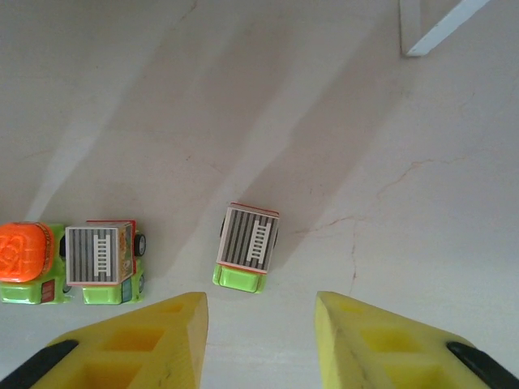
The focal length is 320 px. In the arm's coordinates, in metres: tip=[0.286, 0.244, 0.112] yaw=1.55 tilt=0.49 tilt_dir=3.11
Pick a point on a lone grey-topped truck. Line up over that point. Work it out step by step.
Lone grey-topped truck: at (247, 255)
Going straight down, the gripper lands at: (261, 266)
Offset right in the image ≈ -0.006 m
Offset up in the image ≈ 0.006 m
Image right, in the arm's axes = (cos(yaw), sin(yaw)) = (cos(1.55), sin(1.55)) = (0.021, 1.000)
Image up, in the arm's axes = (-sin(yaw), cos(yaw)) = (-1.000, 0.021)
Move = offset right * image right + offset up * image up = -0.006 * (0.021, 1.000) + 0.006 * (-1.000, 0.021) = (-0.006, -0.006) m
New position = tip + move = (0.286, 0.244) + (-0.006, -0.006) = (0.280, 0.238) m
Length of the move = sqrt((-0.006)^2 + (-0.006)^2) = 0.008 m
Lined up to begin with (within 0.02 m)? 0.008 < 0.02, so yes
